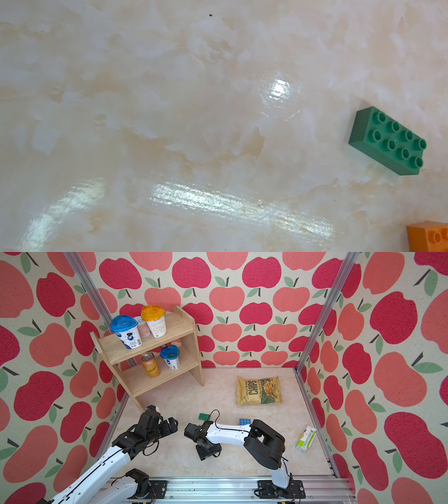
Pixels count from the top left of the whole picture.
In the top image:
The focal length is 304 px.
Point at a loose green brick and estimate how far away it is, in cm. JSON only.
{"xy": [386, 140], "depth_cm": 25.5}
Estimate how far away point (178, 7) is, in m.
0.226
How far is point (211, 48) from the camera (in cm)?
23.1
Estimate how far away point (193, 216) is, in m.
0.205
